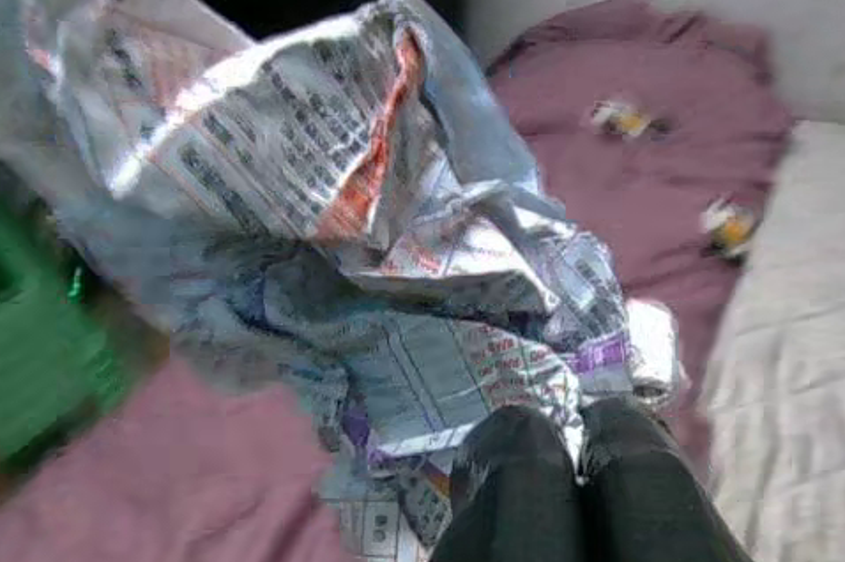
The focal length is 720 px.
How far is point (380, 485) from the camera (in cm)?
12.0
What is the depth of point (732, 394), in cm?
65.6
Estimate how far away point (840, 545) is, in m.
0.526
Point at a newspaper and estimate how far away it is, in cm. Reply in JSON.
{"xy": [319, 204], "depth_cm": 10.2}
